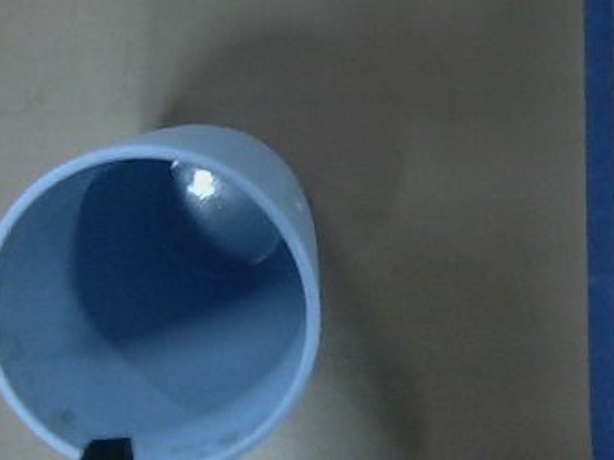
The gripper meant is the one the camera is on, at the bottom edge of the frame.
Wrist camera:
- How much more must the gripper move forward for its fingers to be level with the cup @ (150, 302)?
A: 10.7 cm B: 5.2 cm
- A
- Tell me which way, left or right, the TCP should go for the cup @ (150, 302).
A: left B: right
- A
